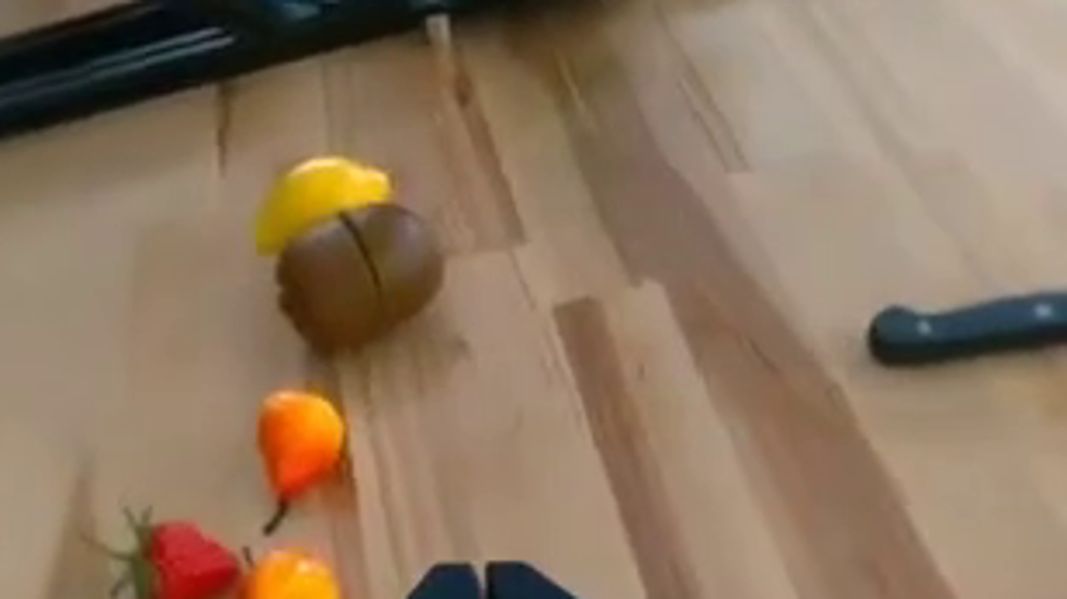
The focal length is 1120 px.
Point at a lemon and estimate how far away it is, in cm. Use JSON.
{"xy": [323, 185], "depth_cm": 45.7}
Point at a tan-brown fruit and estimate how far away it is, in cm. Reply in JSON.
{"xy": [362, 257], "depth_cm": 43.1}
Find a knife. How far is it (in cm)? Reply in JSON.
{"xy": [1016, 323], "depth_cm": 38.5}
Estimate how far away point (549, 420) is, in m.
0.414
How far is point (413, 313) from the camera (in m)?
0.446
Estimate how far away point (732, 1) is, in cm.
54.9
